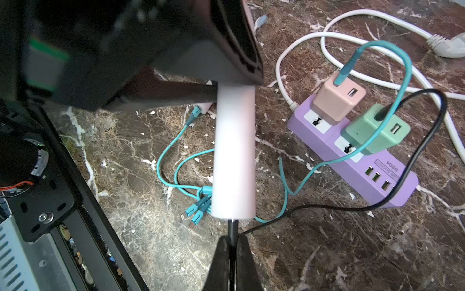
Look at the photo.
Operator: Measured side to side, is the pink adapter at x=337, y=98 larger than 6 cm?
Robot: No.
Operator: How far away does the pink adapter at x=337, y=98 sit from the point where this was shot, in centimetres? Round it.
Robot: 18
